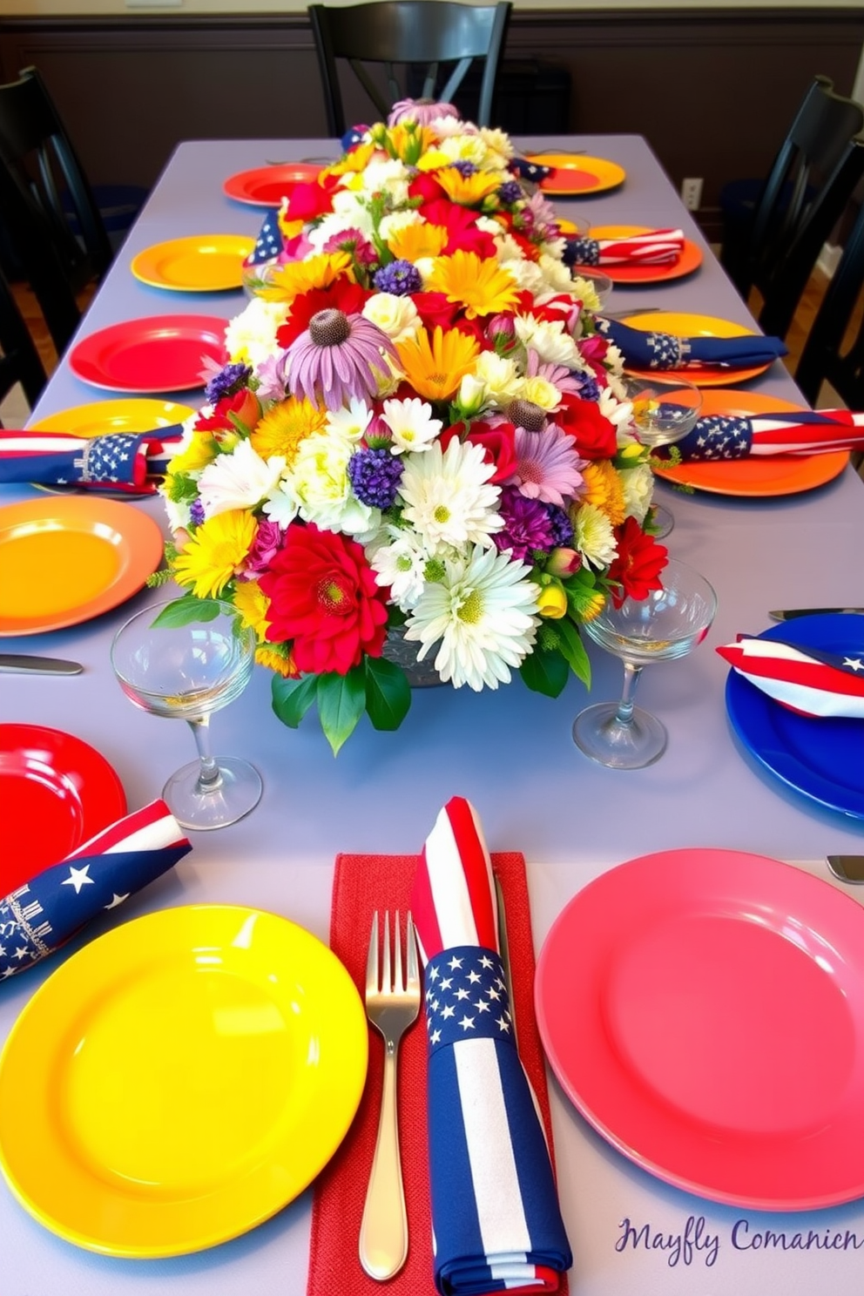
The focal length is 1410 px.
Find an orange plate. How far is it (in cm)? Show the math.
Position in the image: (758, 464)
Edge pixels: (656, 469), (845, 467)
Size in the image = sqrt((845 - 656)^2 + (469 - 467)^2) = 189 px
Physical size ≈ 20.2 cm
Depth = focal length * physical size / size in the image = 1410 * 20.2 / 189 = 150.7 cm
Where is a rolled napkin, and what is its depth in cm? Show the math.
Position in the image: (689, 347)
Edge pixels: (597, 329), (786, 354)
Size in the image = sqrt((786 - 597)^2 + (354 - 329)^2) = 191 px
Physical size ≈ 22.4 cm
Depth = focal length * physical size / size in the image = 1410 * 22.4 / 191 = 165.4 cm
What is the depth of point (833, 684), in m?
1.174
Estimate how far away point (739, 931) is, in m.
1.046
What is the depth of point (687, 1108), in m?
0.954
